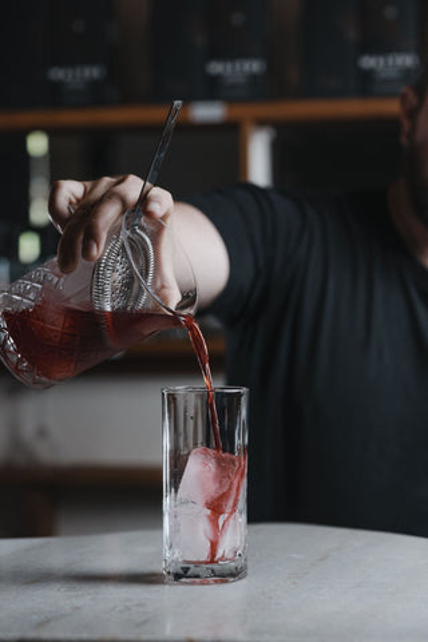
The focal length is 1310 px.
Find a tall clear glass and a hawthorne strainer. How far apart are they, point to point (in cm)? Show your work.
Tall clear glass: at (205, 484), depth ≈ 94.1 cm
Hawthorne strainer: at (134, 248), depth ≈ 97.7 cm
Difference across the image ≈ 18.0 cm
Depth difference = 97.7 − 94.1 = 3.6 cm
Distance = √(difference across the image² + depth difference²) = √(18.0² + 3.6²) = 18.4 cm
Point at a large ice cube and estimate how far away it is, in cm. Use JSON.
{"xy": [210, 506], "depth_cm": 94.1}
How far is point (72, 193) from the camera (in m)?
1.045
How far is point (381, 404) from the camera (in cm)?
138.6
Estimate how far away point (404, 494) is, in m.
1.361
